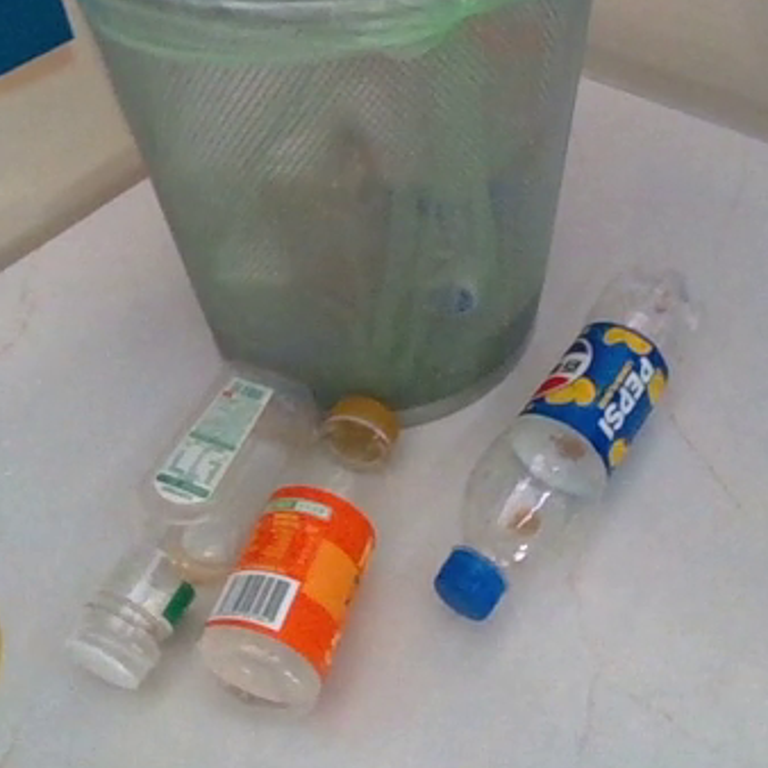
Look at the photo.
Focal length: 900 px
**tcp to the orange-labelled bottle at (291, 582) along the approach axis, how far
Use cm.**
Close to 22.1cm.

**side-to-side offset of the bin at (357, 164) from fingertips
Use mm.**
Around 31mm to the left.

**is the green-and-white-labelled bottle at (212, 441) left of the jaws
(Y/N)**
Y

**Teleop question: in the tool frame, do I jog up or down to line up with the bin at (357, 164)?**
Shift down.

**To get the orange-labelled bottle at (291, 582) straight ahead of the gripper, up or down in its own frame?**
The gripper should go down.

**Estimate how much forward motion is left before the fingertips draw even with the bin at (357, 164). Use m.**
0.285m in the pointing direction.

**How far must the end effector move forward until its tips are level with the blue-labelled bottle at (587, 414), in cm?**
Roughly 30.7cm.

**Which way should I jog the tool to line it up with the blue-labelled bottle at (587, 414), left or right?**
The answer is right.

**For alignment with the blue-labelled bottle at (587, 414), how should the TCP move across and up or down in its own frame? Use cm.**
Move 7.8cm to the right and 18.7cm down.

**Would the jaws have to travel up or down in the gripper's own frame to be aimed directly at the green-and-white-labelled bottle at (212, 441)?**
Go down.

